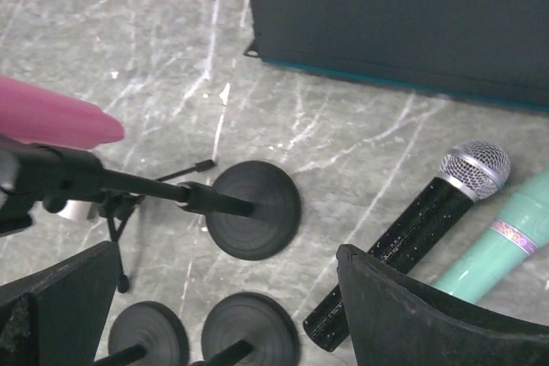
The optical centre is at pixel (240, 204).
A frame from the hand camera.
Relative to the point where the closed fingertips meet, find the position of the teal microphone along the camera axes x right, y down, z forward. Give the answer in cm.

(25.7, -1.9, 15.2)

